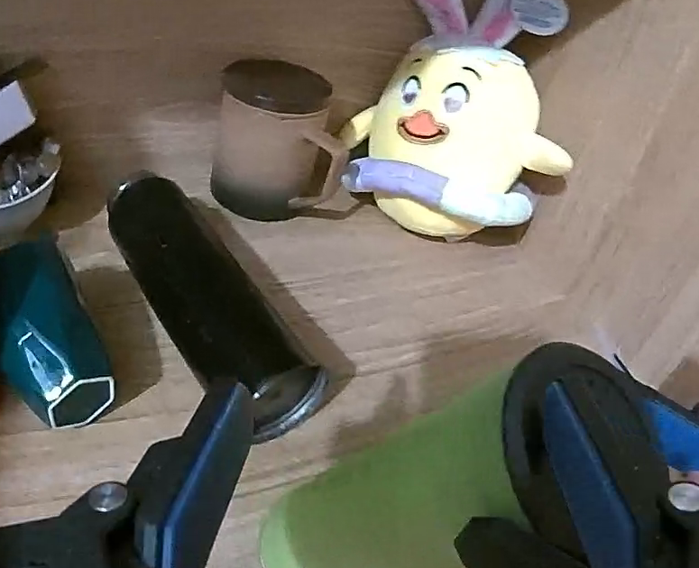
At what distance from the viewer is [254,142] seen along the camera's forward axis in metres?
0.414

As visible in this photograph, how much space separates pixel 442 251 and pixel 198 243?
9.59 inches

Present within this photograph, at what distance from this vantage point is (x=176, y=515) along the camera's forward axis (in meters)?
0.077

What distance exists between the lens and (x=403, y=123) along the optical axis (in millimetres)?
454

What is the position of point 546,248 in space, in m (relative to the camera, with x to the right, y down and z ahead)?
(0.189, -0.033, 0.508)

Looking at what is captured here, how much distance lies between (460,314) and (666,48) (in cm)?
27.6

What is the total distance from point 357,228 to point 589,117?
0.231 m

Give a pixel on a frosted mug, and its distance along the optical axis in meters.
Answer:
[272,142], 0.414 meters

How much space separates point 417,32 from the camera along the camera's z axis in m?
0.501

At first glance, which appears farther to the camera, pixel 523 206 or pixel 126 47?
pixel 523 206

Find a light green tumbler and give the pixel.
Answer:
[391,520]

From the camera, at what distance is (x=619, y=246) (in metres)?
0.432

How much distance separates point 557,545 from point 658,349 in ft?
1.196

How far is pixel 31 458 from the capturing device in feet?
0.843

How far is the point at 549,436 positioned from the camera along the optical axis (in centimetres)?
10.8

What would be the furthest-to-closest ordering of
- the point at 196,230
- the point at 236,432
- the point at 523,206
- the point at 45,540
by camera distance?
1. the point at 523,206
2. the point at 196,230
3. the point at 236,432
4. the point at 45,540

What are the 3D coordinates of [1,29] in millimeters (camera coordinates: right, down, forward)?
(-272, -187, 329)

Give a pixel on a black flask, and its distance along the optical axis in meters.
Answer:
[211,295], 0.308 meters

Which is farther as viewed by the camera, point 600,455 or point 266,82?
point 266,82

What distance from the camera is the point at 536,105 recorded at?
0.439m

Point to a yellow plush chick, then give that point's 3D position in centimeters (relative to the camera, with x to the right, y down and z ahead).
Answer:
[464, 142], at (9.2, -11.4, 42.9)

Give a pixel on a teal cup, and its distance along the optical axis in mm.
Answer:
(39, 332), 252 mm
